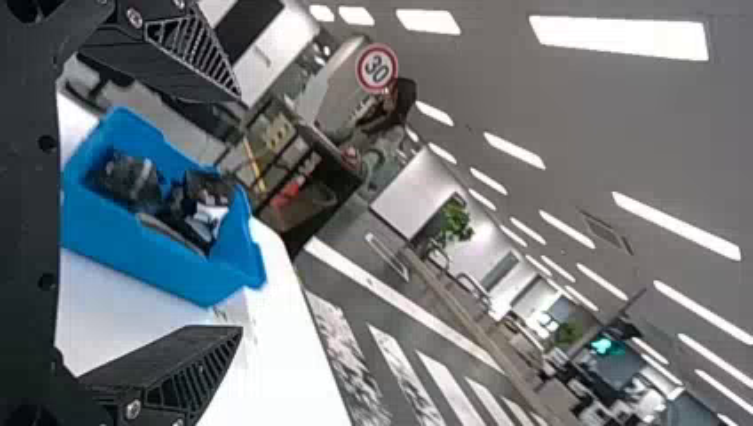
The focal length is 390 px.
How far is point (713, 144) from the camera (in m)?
2.64
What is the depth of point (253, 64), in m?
6.64
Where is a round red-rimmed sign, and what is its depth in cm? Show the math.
Pixel: (377, 68)
Edges: (377, 45), (377, 91)
Size in pixels = 91 - 45 = 46 px
Actual size ≈ 42.5 cm
Distance from the camera = focal length · actual size / size in pixels = 390 · 42.5 / 46 = 360.3 cm
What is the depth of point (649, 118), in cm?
288.5
